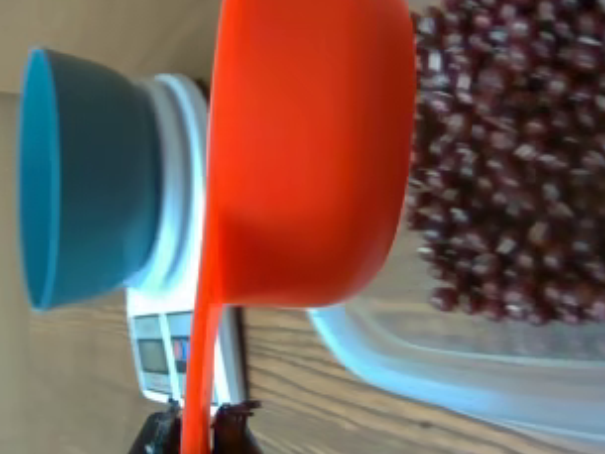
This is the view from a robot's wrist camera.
the surface at x=600, y=151 distance from viewpoint: 0.155 meters
3D distance between the surface at x=522, y=345 and the surface at x=377, y=353: 0.040 meters
point-to-point distance the surface at x=16, y=407–the surface at x=344, y=137: 1.175 meters
estimated depth of the surface at x=16, y=407: 1.096 meters
depth reading for the surface at x=522, y=345: 0.169 meters
